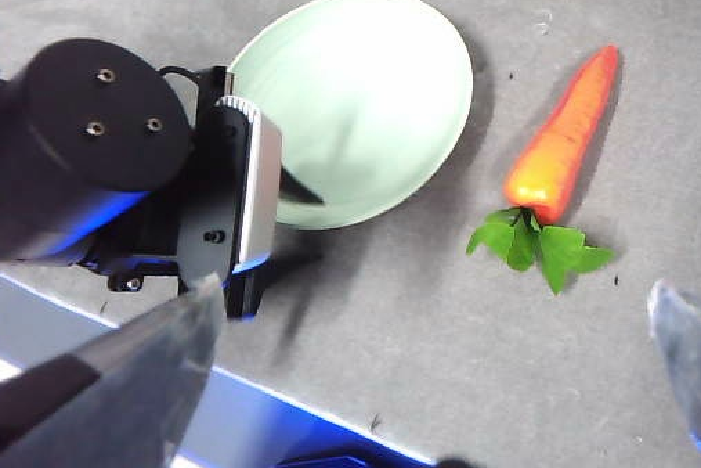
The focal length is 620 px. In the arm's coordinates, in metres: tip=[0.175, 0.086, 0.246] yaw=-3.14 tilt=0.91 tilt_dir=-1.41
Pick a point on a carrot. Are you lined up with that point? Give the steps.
Carrot: at (563, 132)
Spot straight below the gripper: (524, 444)
Offset right in the image: about 0.036 m
Offset up in the image: about 0.171 m
Image right, in the arm's axes = (cos(yaw), sin(yaw)) = (cos(-3.14), sin(-3.14)) = (-1.000, -0.002)
Image up, in the arm's axes = (-sin(yaw), cos(yaw)) = (0.002, -1.000)
Move = offset right * image right + offset up * image up = 0.036 * (-1.000, -0.002) + 0.171 * (0.002, -1.000) = (-0.036, -0.171) m
Goal = tip + move = (0.175, 0.086) + (-0.036, -0.171) = (0.139, -0.085) m
Length of the move = sqrt((-0.036)^2 + (-0.171)^2) = 0.175 m
Lined up (within 0.02 m)? 0.175 >= 0.02, so no
